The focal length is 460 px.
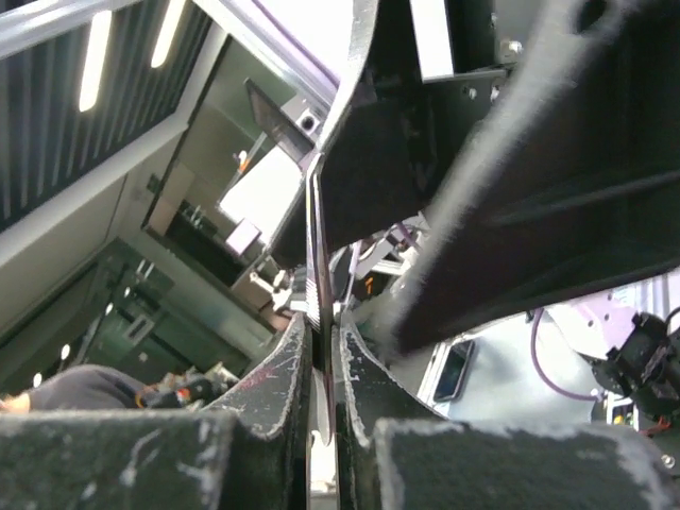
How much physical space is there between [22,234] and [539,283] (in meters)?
5.20

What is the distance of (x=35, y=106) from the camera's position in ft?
11.71

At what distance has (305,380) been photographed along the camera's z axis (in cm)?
8.9

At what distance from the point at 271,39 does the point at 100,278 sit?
5.30 m

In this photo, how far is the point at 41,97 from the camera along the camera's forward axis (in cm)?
355.3

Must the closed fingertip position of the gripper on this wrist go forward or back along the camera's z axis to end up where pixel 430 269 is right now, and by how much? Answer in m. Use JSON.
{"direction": "back", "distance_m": 0.051}

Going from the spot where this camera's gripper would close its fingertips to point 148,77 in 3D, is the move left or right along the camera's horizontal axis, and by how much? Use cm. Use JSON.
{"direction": "left", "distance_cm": 183.3}

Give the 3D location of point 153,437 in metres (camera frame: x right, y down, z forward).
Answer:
(-0.013, 0.013, 0.032)

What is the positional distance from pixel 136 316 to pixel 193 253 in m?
0.98

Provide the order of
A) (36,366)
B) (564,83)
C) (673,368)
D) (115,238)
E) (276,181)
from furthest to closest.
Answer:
(115,238) → (36,366) → (276,181) → (673,368) → (564,83)

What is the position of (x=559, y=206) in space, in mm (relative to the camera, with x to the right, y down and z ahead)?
(49, -11, 103)

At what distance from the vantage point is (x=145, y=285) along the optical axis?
5.42m

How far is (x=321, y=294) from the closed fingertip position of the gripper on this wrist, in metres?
0.01

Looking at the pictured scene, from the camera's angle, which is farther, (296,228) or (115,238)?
(115,238)

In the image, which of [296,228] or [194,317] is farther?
[194,317]

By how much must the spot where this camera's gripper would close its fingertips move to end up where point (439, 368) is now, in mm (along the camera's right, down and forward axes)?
(230, 236, 895)

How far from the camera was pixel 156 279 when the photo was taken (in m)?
5.45

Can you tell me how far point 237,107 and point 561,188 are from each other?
15.454 ft

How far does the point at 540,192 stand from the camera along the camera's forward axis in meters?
0.10

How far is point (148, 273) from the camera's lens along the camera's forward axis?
5.44 m

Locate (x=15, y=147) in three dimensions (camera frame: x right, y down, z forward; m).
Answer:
(-2.632, -0.875, 3.687)

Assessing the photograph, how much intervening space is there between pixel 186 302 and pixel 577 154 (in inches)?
225.48

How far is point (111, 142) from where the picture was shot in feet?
15.39

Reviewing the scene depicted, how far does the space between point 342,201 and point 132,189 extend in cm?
572.1

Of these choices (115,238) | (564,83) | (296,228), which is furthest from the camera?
(115,238)

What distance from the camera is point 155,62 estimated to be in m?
4.31
